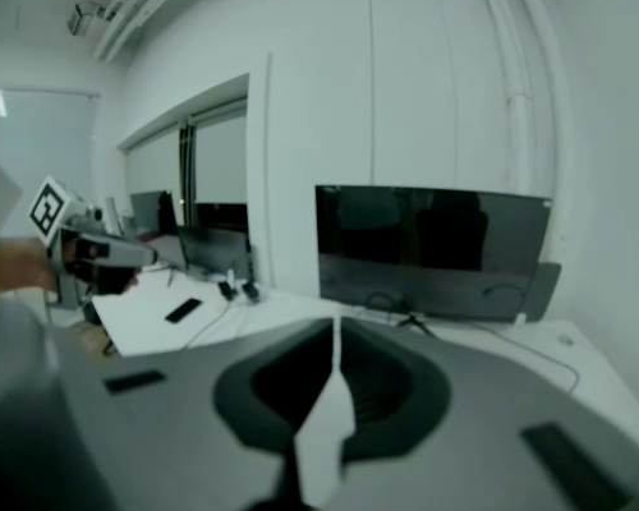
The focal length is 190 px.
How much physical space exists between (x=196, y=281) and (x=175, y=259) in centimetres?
15.5

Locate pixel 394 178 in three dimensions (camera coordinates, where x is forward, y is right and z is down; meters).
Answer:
(0.615, 0.267, -0.272)

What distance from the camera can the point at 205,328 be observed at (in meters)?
0.619

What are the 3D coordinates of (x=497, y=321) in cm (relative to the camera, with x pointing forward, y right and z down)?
(42.7, 51.0, 21.6)

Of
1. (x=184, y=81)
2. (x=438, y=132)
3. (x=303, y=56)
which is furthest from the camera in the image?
(x=184, y=81)

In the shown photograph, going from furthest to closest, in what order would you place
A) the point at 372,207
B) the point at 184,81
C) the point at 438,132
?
1. the point at 184,81
2. the point at 438,132
3. the point at 372,207

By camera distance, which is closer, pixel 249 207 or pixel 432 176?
pixel 432 176

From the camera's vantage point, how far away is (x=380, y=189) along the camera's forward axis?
16.62 inches

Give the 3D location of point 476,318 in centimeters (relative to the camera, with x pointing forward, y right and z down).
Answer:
(45.3, 44.3, 20.0)

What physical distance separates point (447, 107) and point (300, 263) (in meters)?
0.863

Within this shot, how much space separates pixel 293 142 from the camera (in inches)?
27.71

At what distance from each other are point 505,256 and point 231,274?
105.8cm

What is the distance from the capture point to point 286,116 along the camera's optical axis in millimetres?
675

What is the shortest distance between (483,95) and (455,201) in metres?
0.508

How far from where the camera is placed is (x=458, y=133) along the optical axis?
479 mm

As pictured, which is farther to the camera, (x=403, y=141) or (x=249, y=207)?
(x=249, y=207)

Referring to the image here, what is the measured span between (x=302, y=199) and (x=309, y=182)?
3.23 inches

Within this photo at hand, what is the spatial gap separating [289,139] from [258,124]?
17.2 centimetres

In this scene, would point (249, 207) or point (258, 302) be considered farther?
point (249, 207)

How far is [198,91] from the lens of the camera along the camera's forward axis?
768mm

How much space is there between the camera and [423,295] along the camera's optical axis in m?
0.489

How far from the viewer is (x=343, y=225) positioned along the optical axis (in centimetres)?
50.1

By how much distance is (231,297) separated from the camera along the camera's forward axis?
0.745 metres
